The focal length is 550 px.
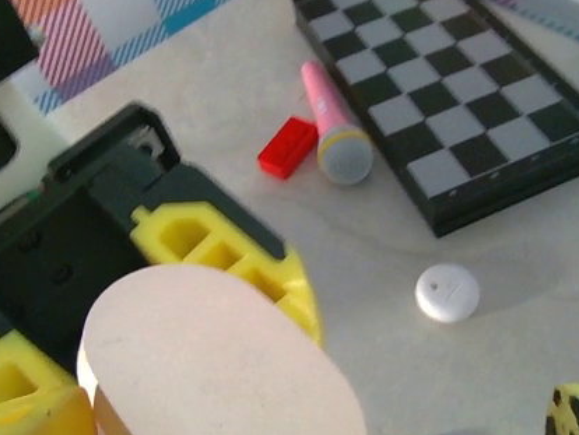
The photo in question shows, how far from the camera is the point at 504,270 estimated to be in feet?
1.482

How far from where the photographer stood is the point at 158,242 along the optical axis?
0.136 metres

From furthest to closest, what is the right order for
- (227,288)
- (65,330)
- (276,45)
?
(276,45), (65,330), (227,288)

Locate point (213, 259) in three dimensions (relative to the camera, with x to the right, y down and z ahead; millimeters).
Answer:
(-18, 10, 136)

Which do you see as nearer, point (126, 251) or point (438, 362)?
point (126, 251)

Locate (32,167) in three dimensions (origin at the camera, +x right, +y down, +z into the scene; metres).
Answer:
(-0.071, -0.014, 0.154)

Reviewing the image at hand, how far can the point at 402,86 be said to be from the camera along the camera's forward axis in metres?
0.536

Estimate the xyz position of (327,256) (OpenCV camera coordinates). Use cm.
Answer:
(3.5, 3.5, 49.0)

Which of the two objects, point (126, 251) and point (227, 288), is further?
point (126, 251)

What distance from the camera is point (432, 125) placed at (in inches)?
19.70

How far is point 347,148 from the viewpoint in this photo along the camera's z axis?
499 mm

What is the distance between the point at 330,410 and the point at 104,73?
74.3 cm

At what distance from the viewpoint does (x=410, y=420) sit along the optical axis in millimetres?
400

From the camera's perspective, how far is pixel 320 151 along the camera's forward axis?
506mm

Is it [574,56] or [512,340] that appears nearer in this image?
[512,340]

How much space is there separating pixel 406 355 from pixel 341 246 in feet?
0.374

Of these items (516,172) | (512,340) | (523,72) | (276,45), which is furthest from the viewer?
(276,45)

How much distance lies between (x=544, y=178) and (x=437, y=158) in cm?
9.6

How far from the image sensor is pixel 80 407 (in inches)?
3.56

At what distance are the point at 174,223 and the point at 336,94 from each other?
48.5 cm

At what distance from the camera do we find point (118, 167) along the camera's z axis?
14.8 cm

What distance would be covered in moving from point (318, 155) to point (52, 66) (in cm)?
40.4

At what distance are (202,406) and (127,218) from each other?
0.200 feet
